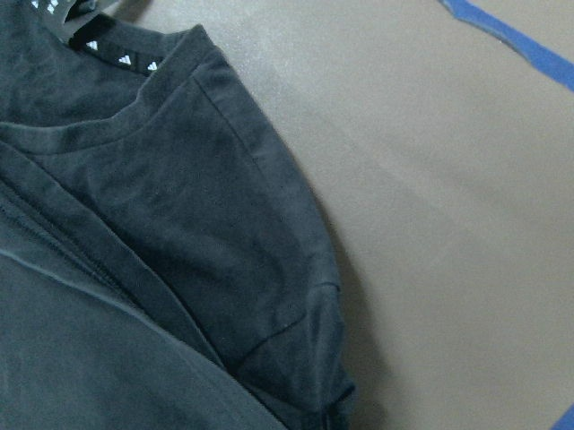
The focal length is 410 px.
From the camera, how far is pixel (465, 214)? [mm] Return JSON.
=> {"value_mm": 184}
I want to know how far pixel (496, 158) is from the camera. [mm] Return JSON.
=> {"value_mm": 184}
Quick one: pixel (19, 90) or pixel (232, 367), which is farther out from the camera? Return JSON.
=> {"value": "pixel (19, 90)"}
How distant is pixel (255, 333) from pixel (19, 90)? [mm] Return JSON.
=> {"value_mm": 197}
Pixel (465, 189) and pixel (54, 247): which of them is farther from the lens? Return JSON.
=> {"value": "pixel (54, 247)"}
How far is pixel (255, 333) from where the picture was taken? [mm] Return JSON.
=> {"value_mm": 194}
